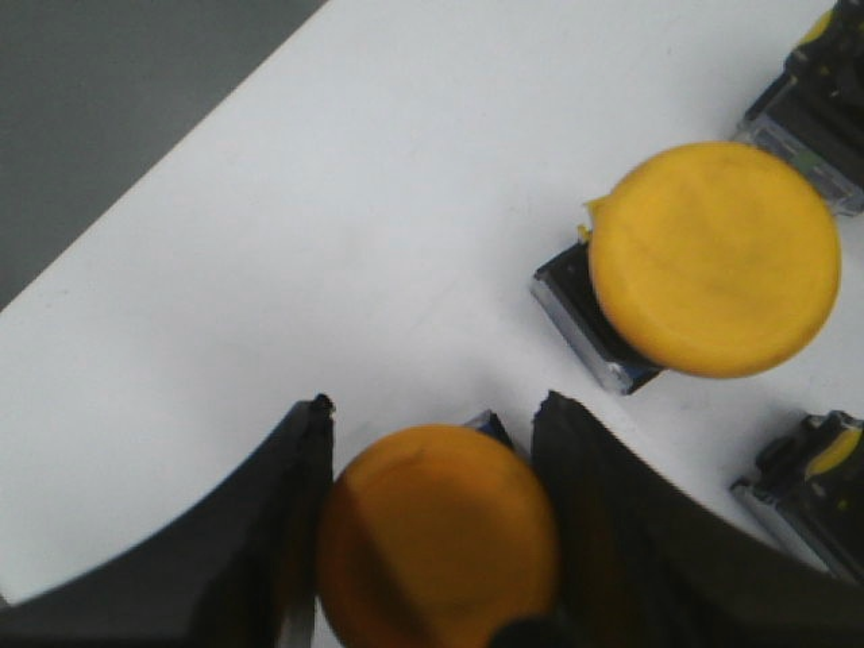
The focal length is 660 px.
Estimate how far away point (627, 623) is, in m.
0.08
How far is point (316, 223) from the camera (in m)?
0.18
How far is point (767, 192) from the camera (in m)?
0.10
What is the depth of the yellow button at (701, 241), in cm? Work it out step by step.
Actual span ~ 3.7 cm
Edge pixels: (642, 162), (789, 358)
Apparent span = sqrt((789 - 642)**2 + (358 - 162)**2) = 245 px
Distance from the camera = focal length * actual span / apparent span = 660 * 3.7 / 245 = 10.0 cm
